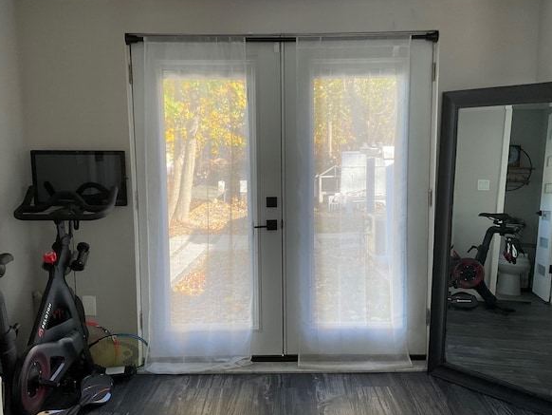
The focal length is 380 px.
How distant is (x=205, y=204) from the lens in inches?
99.0

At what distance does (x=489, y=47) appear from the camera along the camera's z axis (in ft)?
7.94

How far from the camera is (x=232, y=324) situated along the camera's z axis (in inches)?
102

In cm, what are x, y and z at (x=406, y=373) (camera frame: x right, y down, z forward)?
(89, 113, 258)

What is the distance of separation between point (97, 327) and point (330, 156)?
1954 millimetres

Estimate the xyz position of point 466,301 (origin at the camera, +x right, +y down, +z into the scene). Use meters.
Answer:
(1.25, 0.62, 2.48)

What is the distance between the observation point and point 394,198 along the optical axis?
8.16 feet

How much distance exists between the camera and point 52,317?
2.28m

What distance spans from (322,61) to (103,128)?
1.50 metres

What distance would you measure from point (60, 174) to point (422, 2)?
8.41ft

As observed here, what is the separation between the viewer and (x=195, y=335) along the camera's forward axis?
103 inches

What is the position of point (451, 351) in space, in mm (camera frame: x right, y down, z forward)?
(1170, 958, 2506)

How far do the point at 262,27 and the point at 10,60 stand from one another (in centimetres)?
159

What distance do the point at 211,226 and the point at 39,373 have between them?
48.7 inches

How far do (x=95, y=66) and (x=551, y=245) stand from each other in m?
3.01

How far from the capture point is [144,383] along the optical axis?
98.7 inches

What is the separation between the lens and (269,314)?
268cm

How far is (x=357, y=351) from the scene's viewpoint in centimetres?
263
